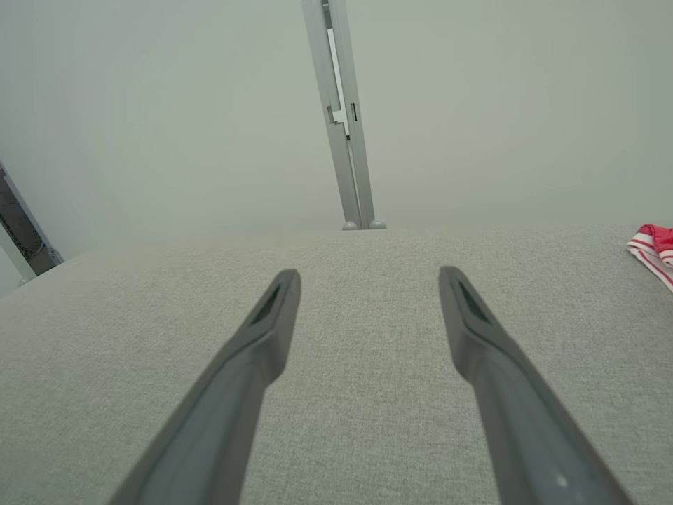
Operator: How far is pixel [189, 94] from me, looking through this camera?
Robot: 78.9 cm
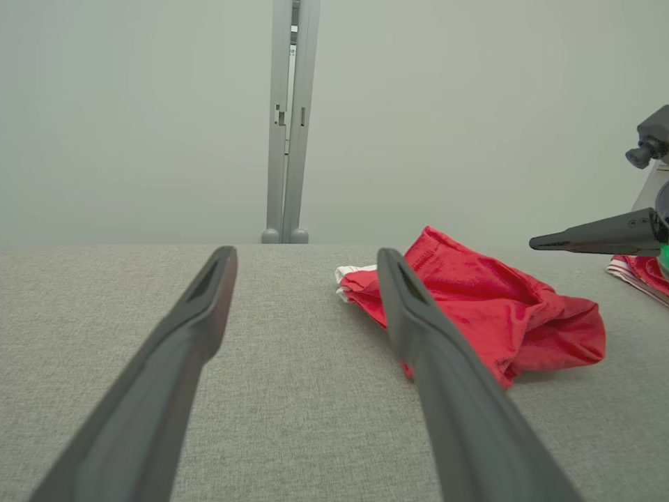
Operator: How far is the metal post at [286, 118] from me, looking through this camera?
Robot: 65.2 cm
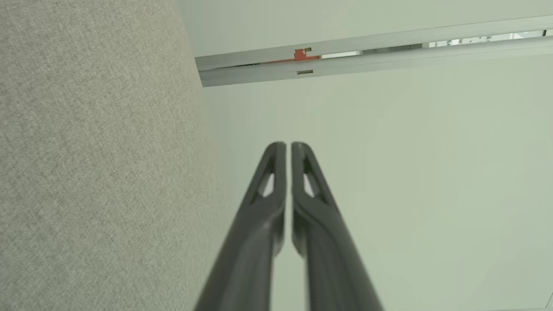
Operator: How far is pixel [456, 275] from me, looking through this camera?
Robot: 108.2 cm
